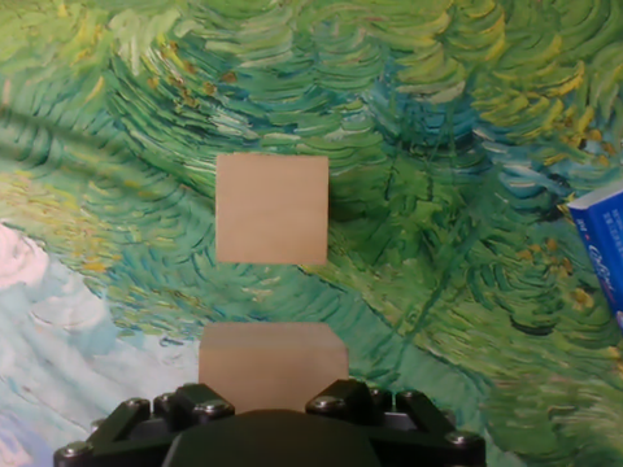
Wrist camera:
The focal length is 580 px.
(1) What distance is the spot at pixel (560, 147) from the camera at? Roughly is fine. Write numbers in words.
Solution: Fifty-five centimetres
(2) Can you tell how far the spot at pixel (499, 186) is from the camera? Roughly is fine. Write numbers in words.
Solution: Fifty-five centimetres
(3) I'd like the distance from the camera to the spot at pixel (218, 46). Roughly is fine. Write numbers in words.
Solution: Fifty-three centimetres
